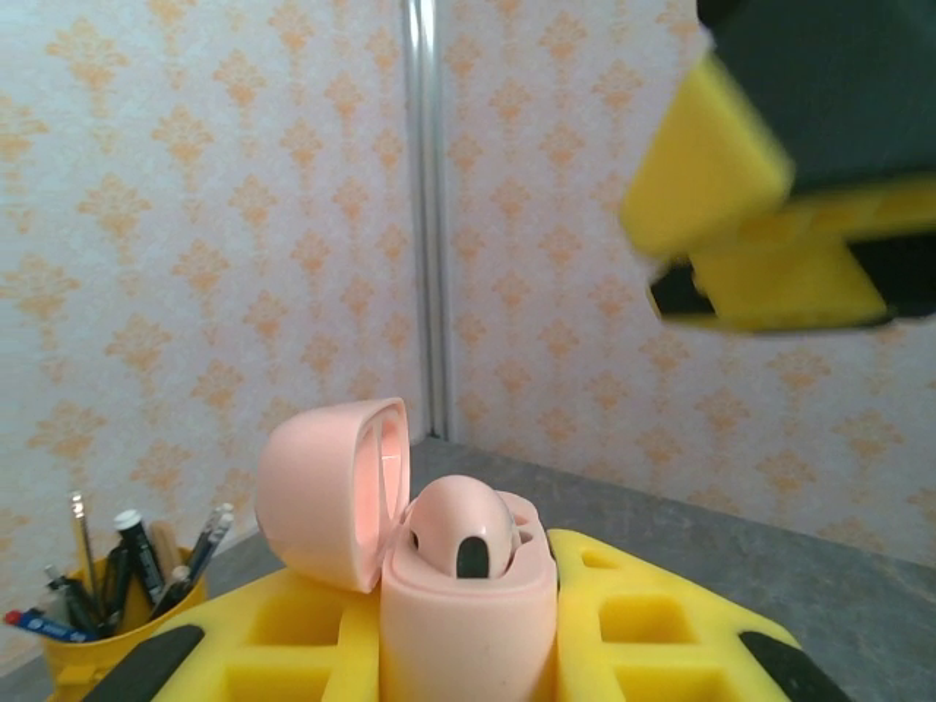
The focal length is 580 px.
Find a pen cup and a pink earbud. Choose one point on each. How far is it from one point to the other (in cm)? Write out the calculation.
Pen cup: pixel (76, 664), depth ≈ 31.2 cm
Pink earbud: pixel (462, 527), depth ≈ 6.3 cm
Difference across the image ≈ 25.9 cm
Depth difference = 31.2 - 6.3 = 24.9 cm
Distance = sqrt(difference across the image^2 + depth difference^2) = sqrt(25.9^2 + 24.9^2) = 35.9 cm
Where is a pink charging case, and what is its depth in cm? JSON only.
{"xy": [465, 639], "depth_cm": 5.7}
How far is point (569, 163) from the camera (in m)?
0.706
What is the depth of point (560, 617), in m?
0.063
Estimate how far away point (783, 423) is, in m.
0.634
